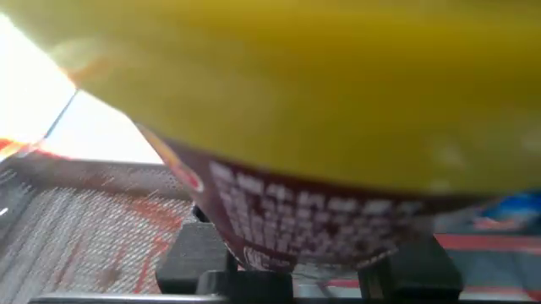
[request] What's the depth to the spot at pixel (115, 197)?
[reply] approximately 20.3 in
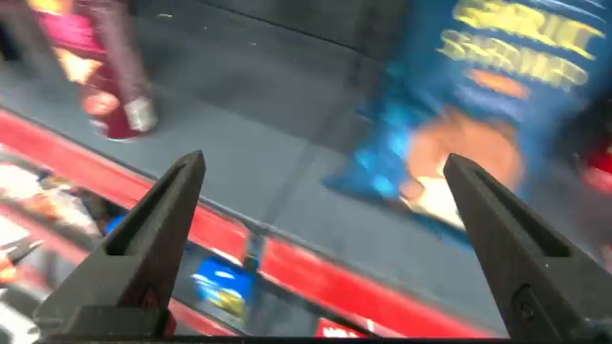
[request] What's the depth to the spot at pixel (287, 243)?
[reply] approximately 11.7 in
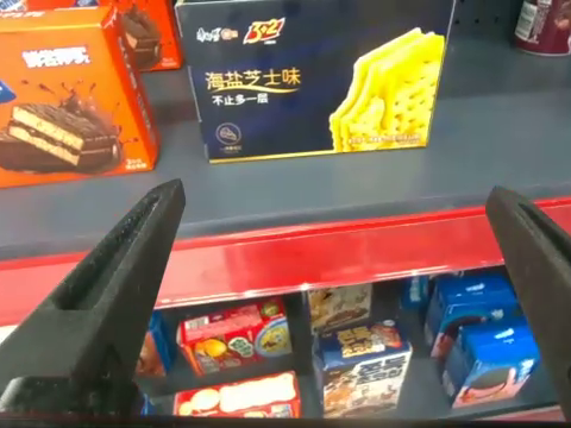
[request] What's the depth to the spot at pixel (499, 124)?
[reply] approximately 12.5 in
